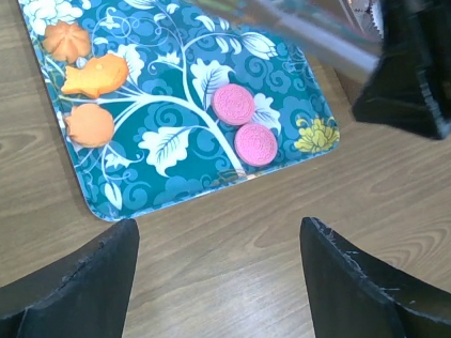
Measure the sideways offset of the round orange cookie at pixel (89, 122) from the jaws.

left 110 mm

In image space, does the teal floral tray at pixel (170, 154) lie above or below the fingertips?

above

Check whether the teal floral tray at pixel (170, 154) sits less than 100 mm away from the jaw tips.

no

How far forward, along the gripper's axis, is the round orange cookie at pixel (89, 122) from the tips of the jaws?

179 mm

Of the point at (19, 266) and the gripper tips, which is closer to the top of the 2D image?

the gripper tips

